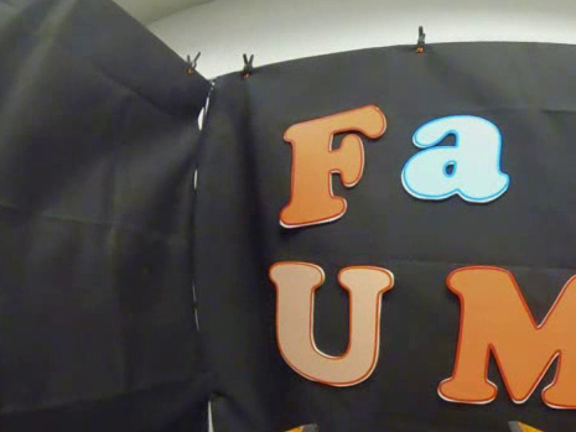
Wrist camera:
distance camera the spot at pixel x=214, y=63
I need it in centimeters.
141.2 cm.
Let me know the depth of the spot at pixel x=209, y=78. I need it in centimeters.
139.6 cm.
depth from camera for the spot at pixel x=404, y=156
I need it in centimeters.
89.5 cm.
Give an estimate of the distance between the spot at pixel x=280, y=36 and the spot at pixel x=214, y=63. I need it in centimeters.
33.4 cm.
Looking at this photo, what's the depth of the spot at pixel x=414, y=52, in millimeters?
1007 mm.
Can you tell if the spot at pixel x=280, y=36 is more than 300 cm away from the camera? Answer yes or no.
No.
